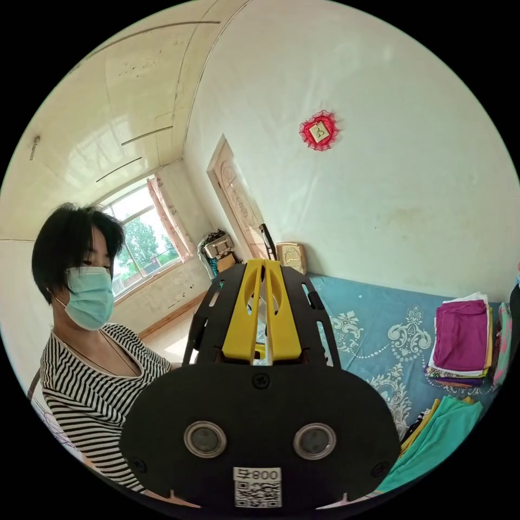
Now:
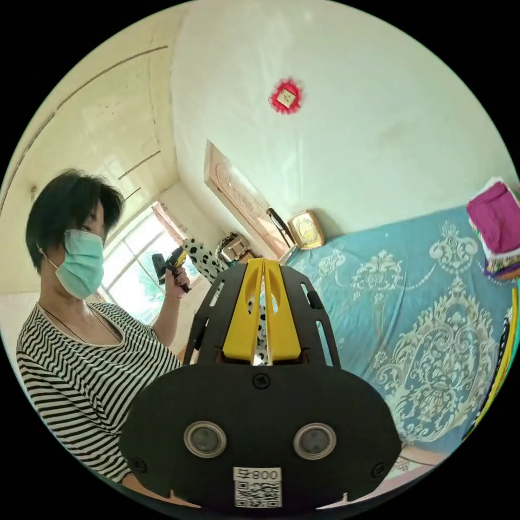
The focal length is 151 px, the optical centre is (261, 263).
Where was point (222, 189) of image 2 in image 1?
[223, 186]
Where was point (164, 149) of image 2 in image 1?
[177, 126]
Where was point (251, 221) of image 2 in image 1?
[242, 226]
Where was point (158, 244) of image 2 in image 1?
[144, 218]
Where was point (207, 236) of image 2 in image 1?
[194, 226]
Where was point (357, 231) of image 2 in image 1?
[337, 278]
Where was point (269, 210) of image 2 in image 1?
[262, 226]
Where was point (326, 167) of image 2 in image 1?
[330, 215]
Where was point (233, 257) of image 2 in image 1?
[214, 255]
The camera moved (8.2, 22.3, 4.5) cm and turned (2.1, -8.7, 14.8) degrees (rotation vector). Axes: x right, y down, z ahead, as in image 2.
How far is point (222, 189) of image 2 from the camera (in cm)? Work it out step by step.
In image 1: (223, 186)
Lens distortion: too large to triangulate
Estimated depth ≈ 232.3 cm
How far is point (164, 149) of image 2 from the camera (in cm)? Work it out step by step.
In image 1: (177, 126)
Lens distortion: too large to triangulate
Estimated depth ≈ 198.4 cm
